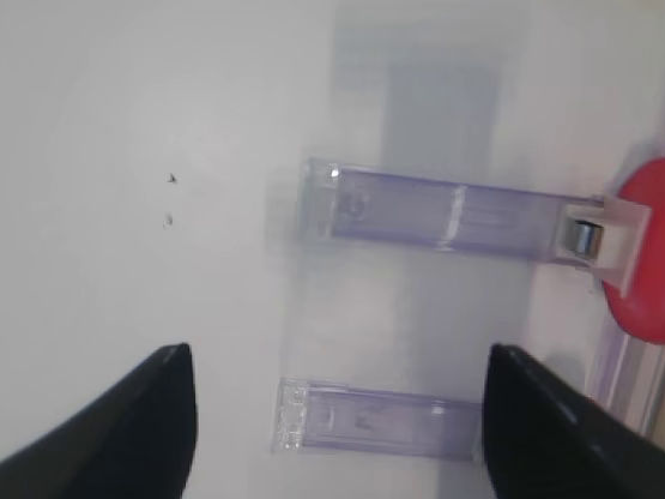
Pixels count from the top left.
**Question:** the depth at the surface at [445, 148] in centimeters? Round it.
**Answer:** approximately 28 centimetres

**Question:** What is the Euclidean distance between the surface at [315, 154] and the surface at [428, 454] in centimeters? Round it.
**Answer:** approximately 17 centimetres

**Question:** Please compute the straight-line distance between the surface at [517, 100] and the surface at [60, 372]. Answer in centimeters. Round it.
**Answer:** approximately 26 centimetres

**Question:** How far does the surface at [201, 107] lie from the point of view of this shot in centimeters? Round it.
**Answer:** approximately 27 centimetres

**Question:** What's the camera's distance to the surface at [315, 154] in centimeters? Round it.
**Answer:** approximately 28 centimetres

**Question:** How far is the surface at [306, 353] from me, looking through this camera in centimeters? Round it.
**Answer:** approximately 30 centimetres

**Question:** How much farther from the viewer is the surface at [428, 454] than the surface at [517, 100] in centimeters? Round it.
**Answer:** approximately 5 centimetres

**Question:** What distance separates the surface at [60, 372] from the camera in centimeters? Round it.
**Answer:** approximately 30 centimetres

